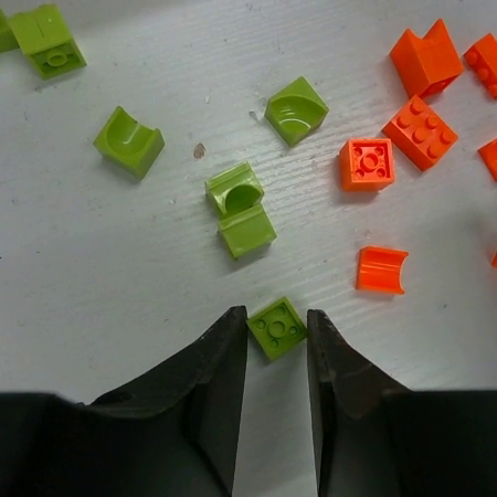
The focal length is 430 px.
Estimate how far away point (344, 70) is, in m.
0.169
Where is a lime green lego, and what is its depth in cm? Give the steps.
Position in the image: (296, 110)
Edges: (275, 128), (317, 94)
Apparent size = √((317 − 275)² + (128 − 94)²) = 54 px
Real size ≈ 1.9 cm
Distance = focal length × real size / apparent size = 430 × 1.9 / 54 = 15.1 cm
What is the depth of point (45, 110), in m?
0.149
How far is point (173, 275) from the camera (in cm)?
15.2
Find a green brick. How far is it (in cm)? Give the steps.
Position in the image: (41, 32)
Edges: (23, 54), (68, 30)
Apparent size = √((68 − 23)² + (54 − 30)²) = 51 px
Real size ≈ 1.6 cm
Distance = focal length × real size / apparent size = 430 × 1.6 / 51 = 13.5 cm
